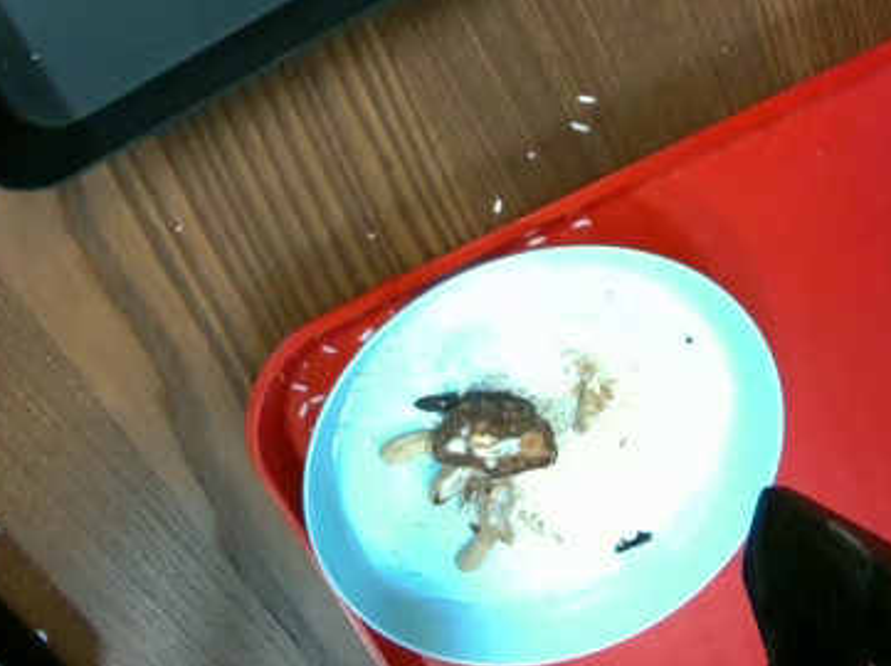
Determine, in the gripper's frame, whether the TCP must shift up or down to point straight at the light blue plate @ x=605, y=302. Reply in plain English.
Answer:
To aim directly at the light blue plate @ x=605, y=302, the end effector must shift, in its own frame, down.
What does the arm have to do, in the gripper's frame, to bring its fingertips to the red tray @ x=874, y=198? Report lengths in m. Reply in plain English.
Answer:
In the gripper's frame, the offset from the fingertips to the red tray @ x=874, y=198 is 0.194 meters to the right, 0.045 meters down and 0.210 meters forward.
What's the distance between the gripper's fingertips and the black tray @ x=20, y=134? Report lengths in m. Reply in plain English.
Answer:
The black tray @ x=20, y=134 is located 0.198 meters from the end effector's fingertips.
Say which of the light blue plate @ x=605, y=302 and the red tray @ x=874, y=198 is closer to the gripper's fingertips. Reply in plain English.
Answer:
From the fingertips, the nearer of the light blue plate and the red tray @ x=874, y=198 is the light blue plate.
